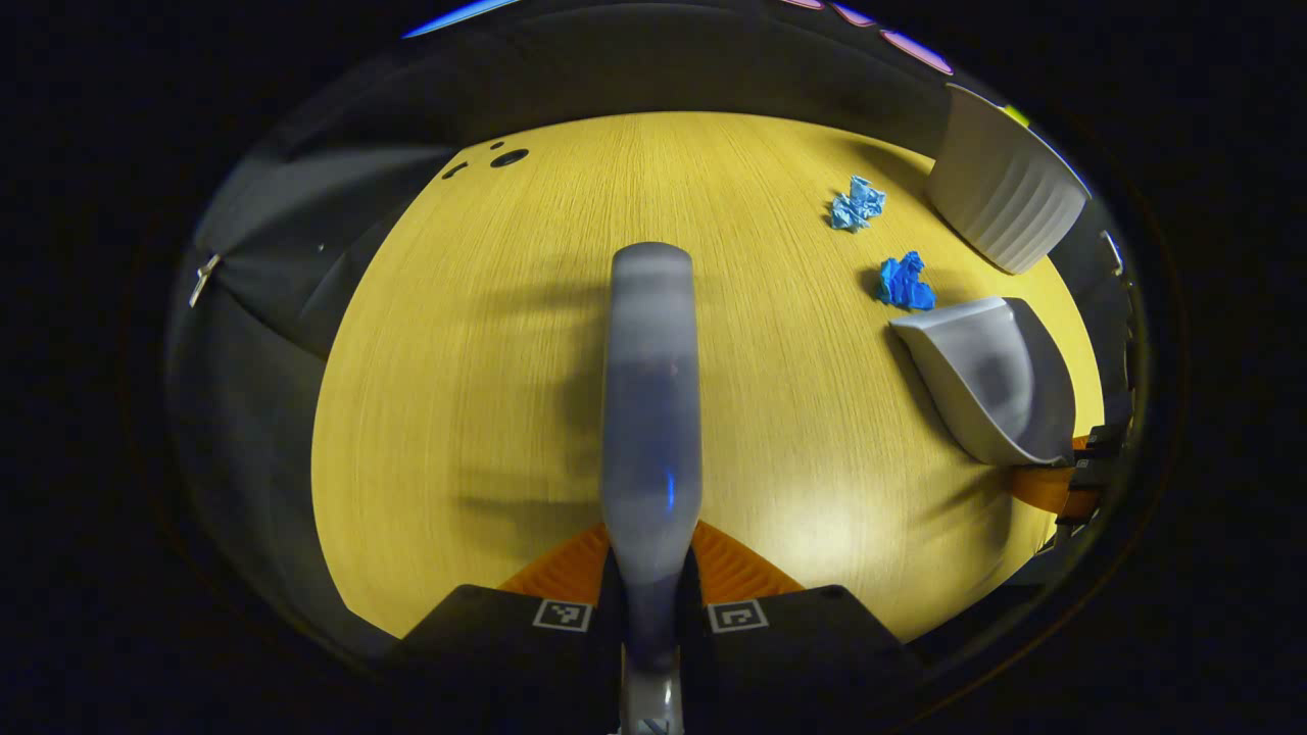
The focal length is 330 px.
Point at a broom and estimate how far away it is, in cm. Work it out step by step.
Pixel: (650, 388)
Edge pixels: (600, 488), (702, 488)
Size in the image = 702 - 600 = 102 px
Real size ~ 3.4 cm
Depth = focal length * real size / size in the image = 330 * 3.4 / 102 = 11.0 cm
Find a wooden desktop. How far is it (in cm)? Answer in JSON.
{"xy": [490, 337], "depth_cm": 20.4}
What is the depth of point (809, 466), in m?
0.161
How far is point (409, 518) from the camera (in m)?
0.158
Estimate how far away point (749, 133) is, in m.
0.297
